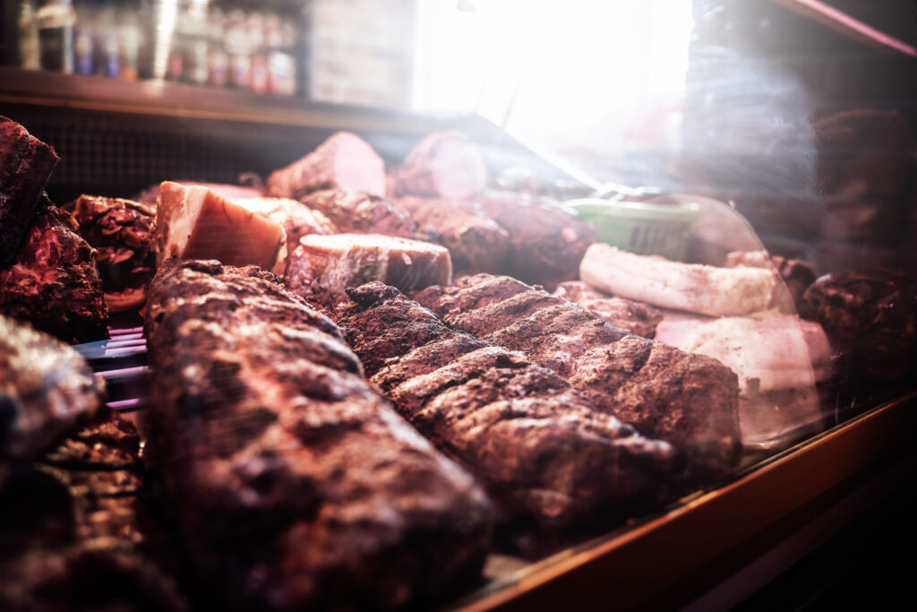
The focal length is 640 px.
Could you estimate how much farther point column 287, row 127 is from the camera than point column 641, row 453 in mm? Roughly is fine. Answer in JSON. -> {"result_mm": 468}
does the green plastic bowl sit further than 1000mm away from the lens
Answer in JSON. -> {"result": false}
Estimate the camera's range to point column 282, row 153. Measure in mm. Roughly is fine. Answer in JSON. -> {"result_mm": 812}
